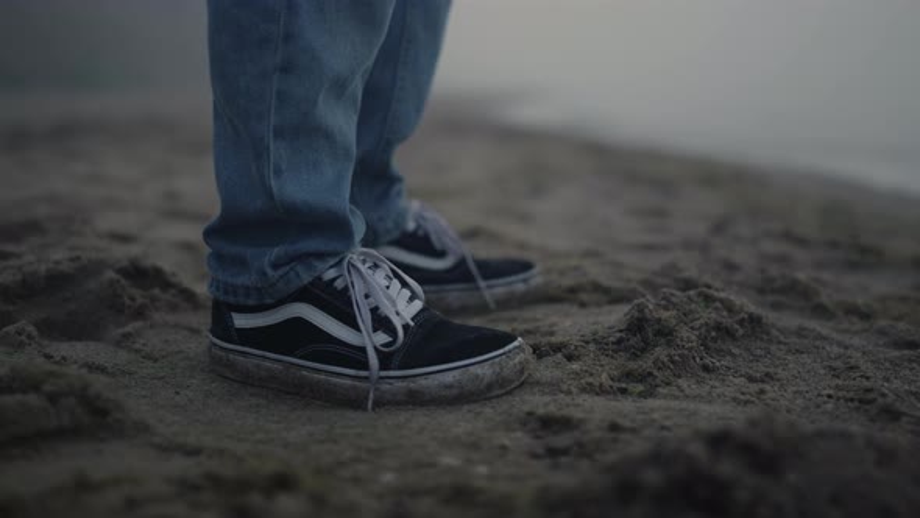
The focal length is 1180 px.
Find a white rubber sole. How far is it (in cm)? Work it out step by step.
Pixel: (387, 389)
Edge pixels: (212, 367), (521, 383)
Apparent size = sqrt((521 - 212)**2 + (383 - 367)**2) = 309 px
Real size ~ 27.7 cm
Depth = focal length * real size / apparent size = 1180 * 27.7 / 309 = 105.8 cm
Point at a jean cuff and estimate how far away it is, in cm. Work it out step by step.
Pixel: (273, 287)
Edge pixels: (211, 295), (340, 258)
Apparent size = sqrt((340 - 211)**2 + (295 - 258)**2) = 134 px
Real size ~ 12.3 cm
Depth = focal length * real size / apparent size = 1180 * 12.3 / 134 = 108.3 cm
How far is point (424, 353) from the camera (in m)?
1.057
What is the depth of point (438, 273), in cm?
133.8
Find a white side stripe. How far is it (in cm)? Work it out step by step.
Pixel: (309, 317)
Edge pixels: (231, 314), (392, 339)
Apparent size = sqrt((392 - 231)**2 + (339 - 314)**2) = 163 px
Real size ~ 14.8 cm
Depth = focal length * real size / apparent size = 1180 * 14.8 / 163 = 107.1 cm
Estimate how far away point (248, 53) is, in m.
1.011
